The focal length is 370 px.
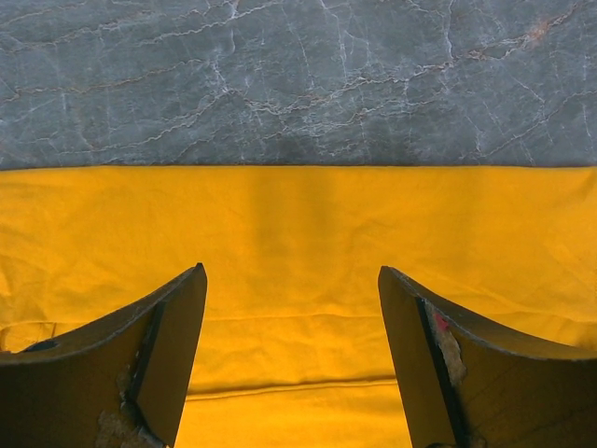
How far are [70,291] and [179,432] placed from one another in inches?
4.55

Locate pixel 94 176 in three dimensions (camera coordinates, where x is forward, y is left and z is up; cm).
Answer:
(21.2, 11.8, 2.8)

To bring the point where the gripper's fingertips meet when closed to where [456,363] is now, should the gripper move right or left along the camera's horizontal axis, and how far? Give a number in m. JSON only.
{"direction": "right", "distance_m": 0.037}

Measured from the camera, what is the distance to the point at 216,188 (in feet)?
0.726

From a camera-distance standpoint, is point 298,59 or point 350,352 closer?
point 298,59

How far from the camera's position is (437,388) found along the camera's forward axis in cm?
9.0

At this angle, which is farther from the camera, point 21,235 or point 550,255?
point 550,255

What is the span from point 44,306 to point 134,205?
8.1 cm

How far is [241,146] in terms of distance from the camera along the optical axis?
22.6 centimetres

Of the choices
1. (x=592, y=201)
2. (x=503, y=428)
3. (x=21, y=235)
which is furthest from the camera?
(x=592, y=201)

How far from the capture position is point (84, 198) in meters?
0.212

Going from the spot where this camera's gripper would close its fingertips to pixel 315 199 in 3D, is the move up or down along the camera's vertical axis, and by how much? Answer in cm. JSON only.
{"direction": "up", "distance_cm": 3.7}

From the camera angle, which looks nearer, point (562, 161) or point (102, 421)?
point (102, 421)

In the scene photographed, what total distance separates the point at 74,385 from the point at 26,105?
0.707 ft

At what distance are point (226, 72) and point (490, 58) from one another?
0.559ft

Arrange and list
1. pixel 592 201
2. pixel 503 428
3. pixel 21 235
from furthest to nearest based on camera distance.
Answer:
pixel 592 201, pixel 21 235, pixel 503 428

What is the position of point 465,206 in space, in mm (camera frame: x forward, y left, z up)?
(239, -111, 12)

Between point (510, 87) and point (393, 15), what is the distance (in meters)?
0.092

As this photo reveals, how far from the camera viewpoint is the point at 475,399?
0.071 metres

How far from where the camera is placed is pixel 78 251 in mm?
216

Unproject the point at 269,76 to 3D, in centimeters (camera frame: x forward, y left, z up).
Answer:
(22.3, 1.7, 9.1)

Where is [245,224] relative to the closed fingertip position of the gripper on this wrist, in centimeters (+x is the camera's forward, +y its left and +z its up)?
(7.7, 3.0, 2.1)

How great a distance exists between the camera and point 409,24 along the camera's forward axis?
22.8 centimetres

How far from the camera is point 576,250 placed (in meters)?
0.245

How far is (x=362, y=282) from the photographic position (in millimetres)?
239

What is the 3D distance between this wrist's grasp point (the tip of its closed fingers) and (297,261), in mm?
84

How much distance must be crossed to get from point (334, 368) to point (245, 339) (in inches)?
2.49
